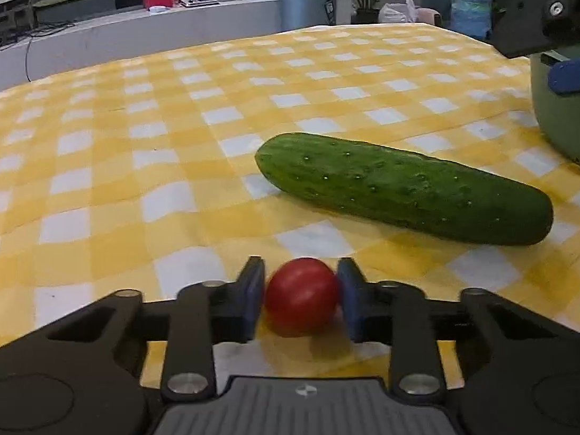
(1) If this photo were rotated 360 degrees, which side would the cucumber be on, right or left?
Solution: right
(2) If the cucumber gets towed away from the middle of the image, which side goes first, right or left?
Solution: right
